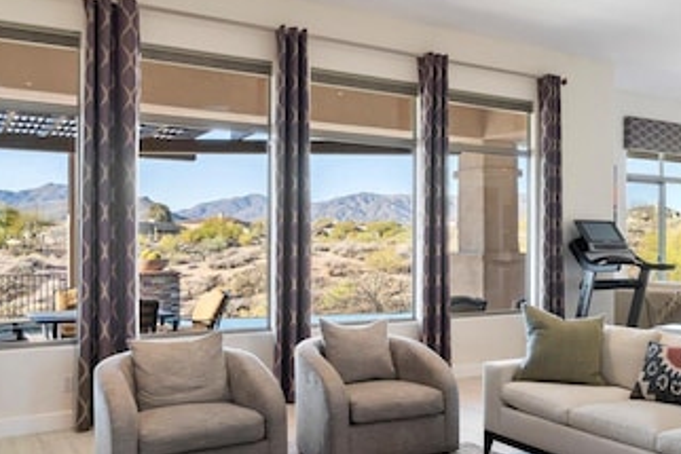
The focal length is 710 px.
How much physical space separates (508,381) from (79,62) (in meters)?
3.78

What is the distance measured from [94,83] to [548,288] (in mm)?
4610

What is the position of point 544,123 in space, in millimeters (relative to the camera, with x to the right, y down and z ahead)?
(2150, -1091, 7272)

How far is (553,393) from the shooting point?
3.93 m

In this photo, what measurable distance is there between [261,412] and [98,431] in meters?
0.80

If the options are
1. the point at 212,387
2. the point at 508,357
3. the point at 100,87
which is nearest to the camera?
the point at 212,387

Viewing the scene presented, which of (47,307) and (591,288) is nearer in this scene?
(47,307)

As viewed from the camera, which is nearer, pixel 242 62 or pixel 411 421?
pixel 411 421

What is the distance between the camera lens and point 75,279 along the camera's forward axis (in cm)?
564

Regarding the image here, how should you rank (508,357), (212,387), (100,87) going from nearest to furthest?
(212,387)
(100,87)
(508,357)

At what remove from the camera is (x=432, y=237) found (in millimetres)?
6618

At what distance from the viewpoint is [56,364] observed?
5.42 metres

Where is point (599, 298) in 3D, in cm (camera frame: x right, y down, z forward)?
(288, 80, 759)

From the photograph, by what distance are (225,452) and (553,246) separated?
14.9 feet

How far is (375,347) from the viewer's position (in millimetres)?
4600

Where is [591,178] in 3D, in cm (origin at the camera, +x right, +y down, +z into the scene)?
(279, -54, 762)

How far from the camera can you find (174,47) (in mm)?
5806

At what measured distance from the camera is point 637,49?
7237 mm

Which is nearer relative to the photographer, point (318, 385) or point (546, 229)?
point (318, 385)

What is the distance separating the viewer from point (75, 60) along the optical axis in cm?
555

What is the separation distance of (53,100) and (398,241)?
3.16 meters

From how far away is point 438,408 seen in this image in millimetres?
4335

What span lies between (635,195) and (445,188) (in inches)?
165
